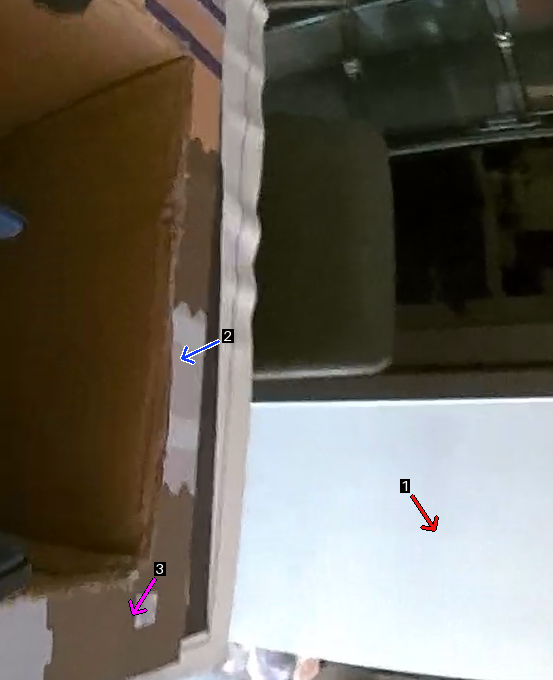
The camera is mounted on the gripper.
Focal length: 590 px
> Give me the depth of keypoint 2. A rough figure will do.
~49 cm
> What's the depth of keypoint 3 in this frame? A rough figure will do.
~40 cm
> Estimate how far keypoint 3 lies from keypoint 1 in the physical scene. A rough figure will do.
~91 cm
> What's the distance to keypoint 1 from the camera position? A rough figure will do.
~117 cm
